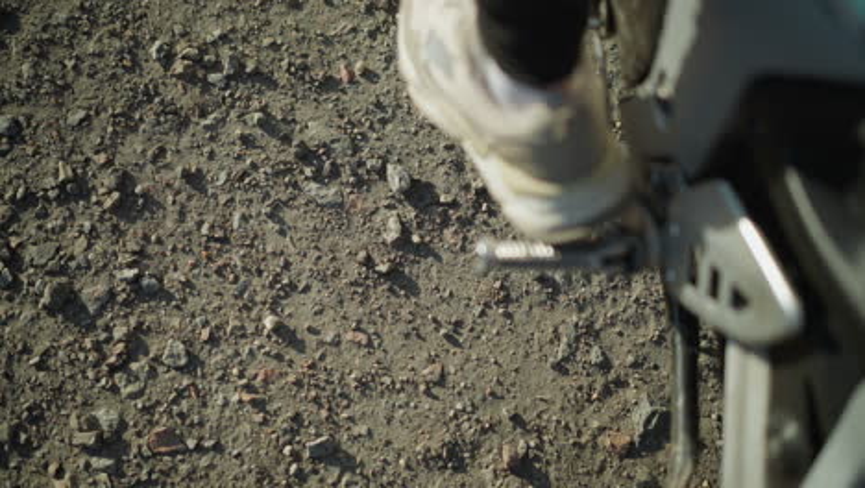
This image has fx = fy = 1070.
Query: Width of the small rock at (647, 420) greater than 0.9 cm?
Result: Yes
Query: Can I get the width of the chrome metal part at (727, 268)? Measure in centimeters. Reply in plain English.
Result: The span of the chrome metal part at (727, 268) from edge to edge is 5.2 cm.
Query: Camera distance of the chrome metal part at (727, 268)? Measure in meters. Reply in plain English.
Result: From the viewpoint of this photo, the chrome metal part at (727, 268) is 0.527 m away.
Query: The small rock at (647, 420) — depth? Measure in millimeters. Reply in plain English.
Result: The depth of the small rock at (647, 420) is 751 mm.
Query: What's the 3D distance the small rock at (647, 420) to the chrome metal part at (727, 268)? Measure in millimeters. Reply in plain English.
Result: The straight-line distance between the small rock at (647, 420) and the chrome metal part at (727, 268) is 250 mm.
